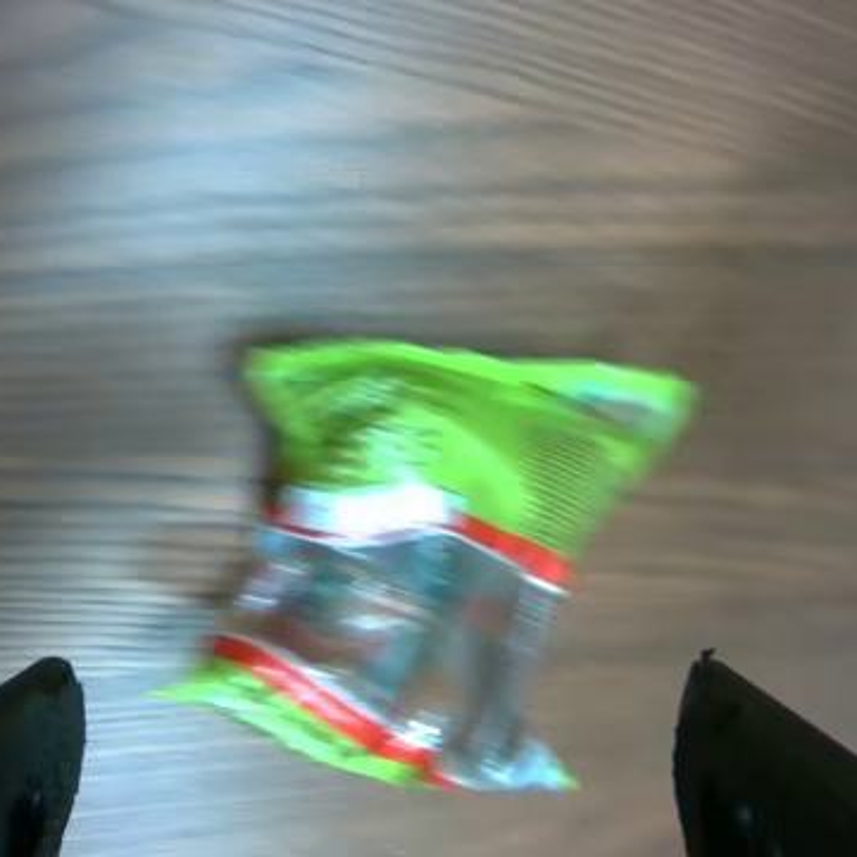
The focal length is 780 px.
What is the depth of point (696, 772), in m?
0.086
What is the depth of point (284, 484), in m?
0.247
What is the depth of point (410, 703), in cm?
22.9
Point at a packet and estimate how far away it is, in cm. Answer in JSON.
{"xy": [458, 453], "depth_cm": 22.8}
